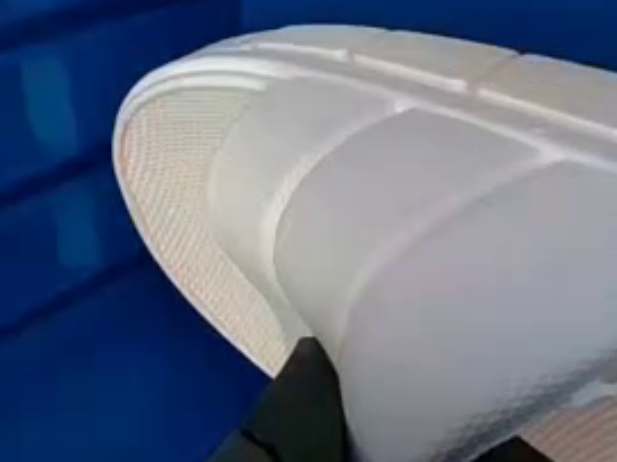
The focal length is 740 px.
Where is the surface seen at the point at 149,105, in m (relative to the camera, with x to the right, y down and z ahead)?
(-0.032, -0.025, 0.145)

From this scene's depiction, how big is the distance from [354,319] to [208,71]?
0.213 feet

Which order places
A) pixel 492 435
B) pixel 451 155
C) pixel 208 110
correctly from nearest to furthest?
pixel 492 435 < pixel 451 155 < pixel 208 110

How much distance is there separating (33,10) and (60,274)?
5.8 cm

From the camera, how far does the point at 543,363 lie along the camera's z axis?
0.243ft

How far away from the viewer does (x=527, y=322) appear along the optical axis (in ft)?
0.255

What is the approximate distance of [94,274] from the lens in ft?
0.565

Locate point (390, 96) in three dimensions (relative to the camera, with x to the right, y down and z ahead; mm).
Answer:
(12, -20, 113)

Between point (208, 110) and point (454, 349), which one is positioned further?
point (208, 110)

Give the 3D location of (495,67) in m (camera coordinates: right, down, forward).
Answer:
(0.029, -0.025, 0.115)

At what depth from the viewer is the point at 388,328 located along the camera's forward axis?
8.4cm

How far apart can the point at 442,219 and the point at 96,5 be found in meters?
0.096

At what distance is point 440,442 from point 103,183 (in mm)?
117

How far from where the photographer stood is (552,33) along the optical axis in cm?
13.8

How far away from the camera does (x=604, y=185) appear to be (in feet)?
0.287

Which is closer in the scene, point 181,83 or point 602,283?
point 602,283

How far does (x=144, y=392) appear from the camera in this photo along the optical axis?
0.620 ft

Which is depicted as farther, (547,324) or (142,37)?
(142,37)

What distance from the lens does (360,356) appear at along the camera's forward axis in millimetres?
85

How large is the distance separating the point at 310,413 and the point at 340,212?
1.25 inches

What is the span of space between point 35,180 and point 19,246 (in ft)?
0.048

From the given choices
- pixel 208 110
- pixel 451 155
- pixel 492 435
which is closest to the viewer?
pixel 492 435

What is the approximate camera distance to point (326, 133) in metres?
0.113
